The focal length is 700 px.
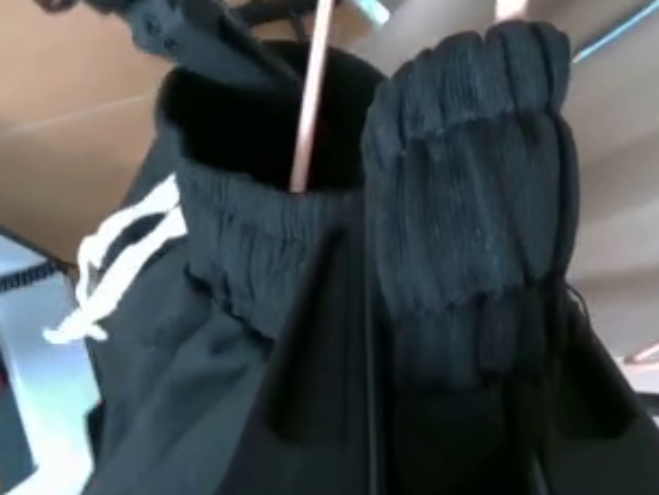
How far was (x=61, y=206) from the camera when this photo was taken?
1.195 m

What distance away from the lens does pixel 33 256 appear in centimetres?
93.1

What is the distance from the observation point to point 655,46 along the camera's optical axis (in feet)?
2.325

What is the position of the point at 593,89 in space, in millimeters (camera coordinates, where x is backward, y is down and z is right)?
(-824, -191, 320)

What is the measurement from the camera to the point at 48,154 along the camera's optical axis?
3.938 ft

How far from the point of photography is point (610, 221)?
876mm

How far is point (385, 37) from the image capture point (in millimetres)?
1241

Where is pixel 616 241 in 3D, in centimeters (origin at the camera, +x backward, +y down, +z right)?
(-91.0, -0.9, 38.6)

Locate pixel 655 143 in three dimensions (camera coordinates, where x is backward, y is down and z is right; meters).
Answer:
(-0.825, -0.127, 0.399)

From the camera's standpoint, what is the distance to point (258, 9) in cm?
131.6

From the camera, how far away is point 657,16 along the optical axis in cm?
69.1

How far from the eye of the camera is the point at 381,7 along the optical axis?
1.380 metres
